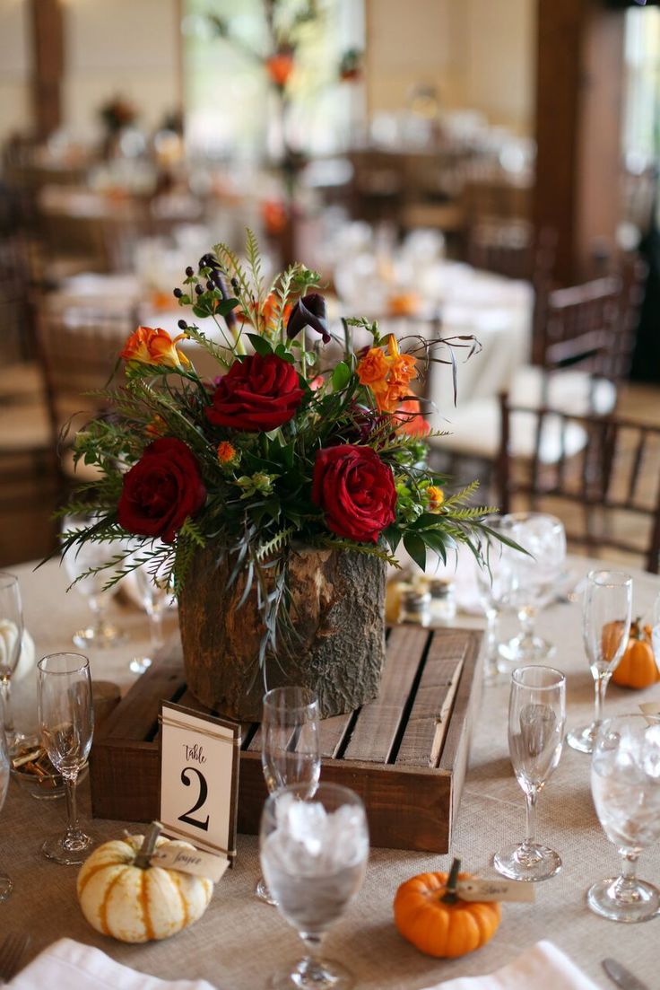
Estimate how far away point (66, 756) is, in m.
1.155
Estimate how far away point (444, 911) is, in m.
1.029
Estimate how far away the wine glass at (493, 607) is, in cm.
162.9
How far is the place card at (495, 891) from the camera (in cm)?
102.2
